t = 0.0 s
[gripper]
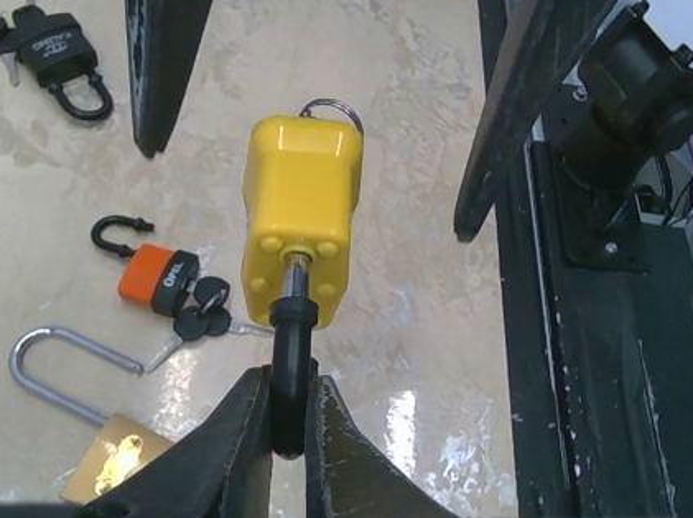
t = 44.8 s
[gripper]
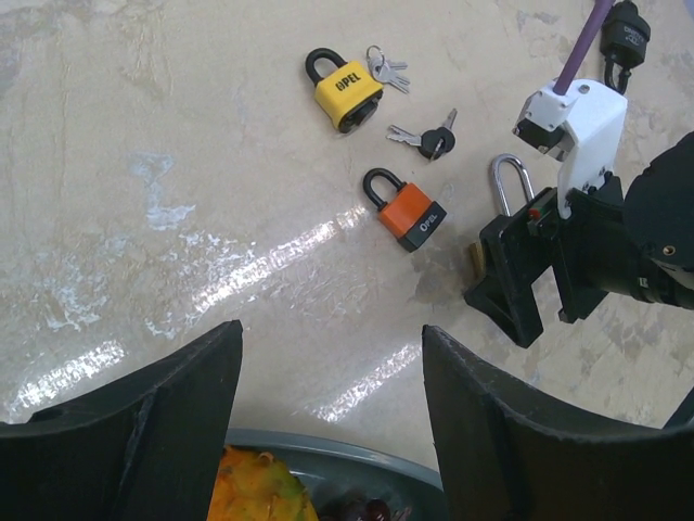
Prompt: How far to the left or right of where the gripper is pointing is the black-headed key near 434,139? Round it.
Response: 3 inches right

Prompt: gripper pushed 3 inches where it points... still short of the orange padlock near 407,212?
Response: Yes

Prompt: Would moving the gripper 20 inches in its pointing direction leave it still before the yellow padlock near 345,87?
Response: No

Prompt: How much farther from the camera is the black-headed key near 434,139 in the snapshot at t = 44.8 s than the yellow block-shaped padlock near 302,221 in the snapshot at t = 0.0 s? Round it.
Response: 9 inches

